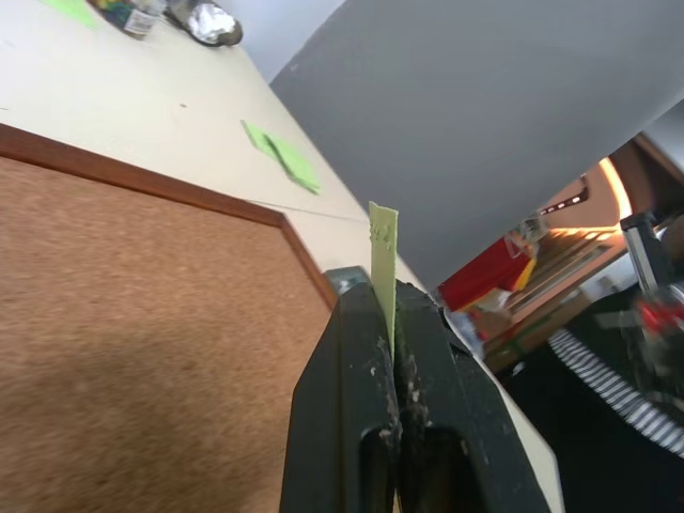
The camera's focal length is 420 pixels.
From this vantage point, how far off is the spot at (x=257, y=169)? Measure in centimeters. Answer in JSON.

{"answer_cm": 40.6}

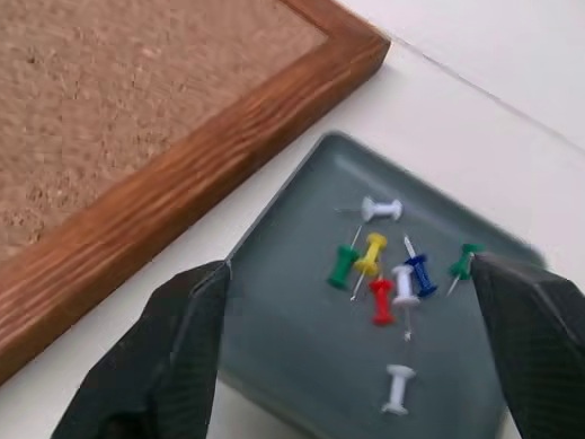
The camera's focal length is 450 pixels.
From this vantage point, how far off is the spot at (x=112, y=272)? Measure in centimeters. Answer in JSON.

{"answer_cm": 12.8}

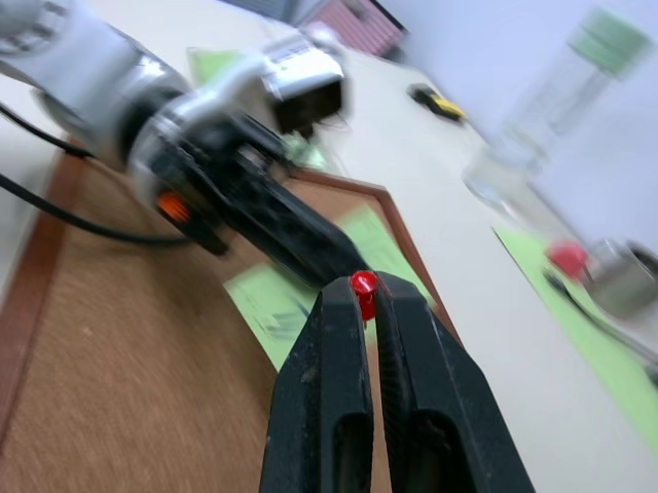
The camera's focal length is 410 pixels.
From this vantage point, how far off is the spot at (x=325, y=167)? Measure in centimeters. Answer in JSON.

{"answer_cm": 43.2}

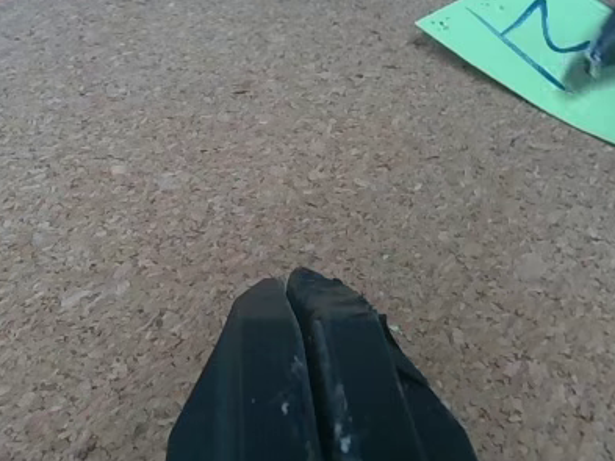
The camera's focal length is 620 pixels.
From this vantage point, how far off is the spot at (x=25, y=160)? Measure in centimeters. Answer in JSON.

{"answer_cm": 15.1}

